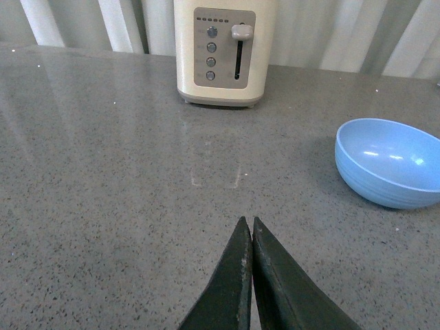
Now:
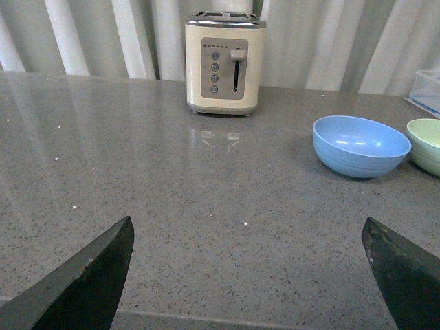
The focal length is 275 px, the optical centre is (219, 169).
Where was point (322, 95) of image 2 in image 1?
[340, 77]
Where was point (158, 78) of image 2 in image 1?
[146, 52]
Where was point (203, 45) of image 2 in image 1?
[197, 18]
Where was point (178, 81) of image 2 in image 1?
[169, 56]
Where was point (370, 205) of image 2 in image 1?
[409, 250]
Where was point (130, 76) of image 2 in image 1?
[114, 49]
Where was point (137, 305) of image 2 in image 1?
out of view
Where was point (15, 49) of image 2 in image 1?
out of view
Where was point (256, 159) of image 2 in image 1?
[261, 174]
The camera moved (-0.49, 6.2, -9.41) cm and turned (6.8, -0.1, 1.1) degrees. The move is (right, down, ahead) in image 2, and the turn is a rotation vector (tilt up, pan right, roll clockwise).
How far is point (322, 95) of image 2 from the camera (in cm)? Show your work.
In image 1: (340, 77)
Lens distortion: small
With the camera's turn undone = (340, 77) rotated by (-6.8, 0.1, -1.1) degrees = (335, 110)
Disparity in y = 110 - 95 = 15 px
Pixels from centre = 110 - 169 = -59 px
Depth = (focal length × move down - pixels from centre × move ahead) / disparity = (275 × 6.2 - (-59) × (-9.41)) / 15 = (1705 - 555.19) / 15 = 1149.81 / 15 = 76.7 cm
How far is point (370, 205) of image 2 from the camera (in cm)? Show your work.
In image 1: (409, 250)
Lens distortion: small
With the camera's turn undone = (409, 250) rotated by (-6.8, 0.1, -1.1) degrees = (420, 283)
Disparity in y = 283 - 205 = 78 px
Pixels from centre = 283 - 169 = 114 px
Depth = (focal length × move down - pixels from centre × move ahead) / disparity = (275 × 6.2 - 114 × (-9.41)) / 78 = (1705 - (-1072.74)) / 78 = 2777.74 / 78 = 35.6 cm
